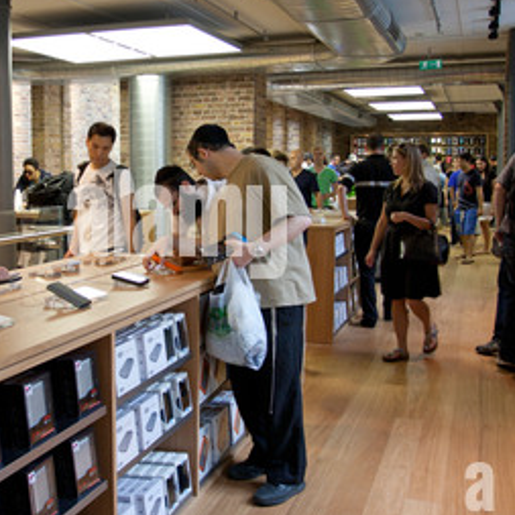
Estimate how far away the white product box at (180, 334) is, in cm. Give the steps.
Edges: (178, 312), (184, 356)
Actual size ≈ 17.8 cm
Size in pixels = √((184 - 178)² + (356 - 312)²) = 44 px
Focal length ≈ 710 px
Distance = focal length · actual size / size in pixels = 710 · 17.8 / 44 = 287.2 cm
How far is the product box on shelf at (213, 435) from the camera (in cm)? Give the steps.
Edges: (213, 405), (215, 465)
Actual size ≈ 27.2 cm
Size in pixels = √((215 - 213)² + (465 - 405)²) = 60 px
Distance = focal length · actual size / size in pixels = 710 · 27.2 / 60 = 321.9 cm
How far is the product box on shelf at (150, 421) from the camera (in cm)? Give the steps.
Edges: (143, 392), (151, 446)
Actual size ≈ 19.3 cm
Size in pixels = √((151 - 143)² + (446 - 392)²) = 55 px
Distance = focal length · actual size / size in pixels = 710 · 19.3 / 55 = 249.1 cm
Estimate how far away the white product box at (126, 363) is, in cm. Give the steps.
Edges: (125, 331), (129, 392)
Actual size ≈ 20.8 cm
Size in pixels = √((129 - 125)² + (392 - 331)²) = 61 px
Distance = focal length · actual size / size in pixels = 710 · 20.8 / 61 = 242.1 cm
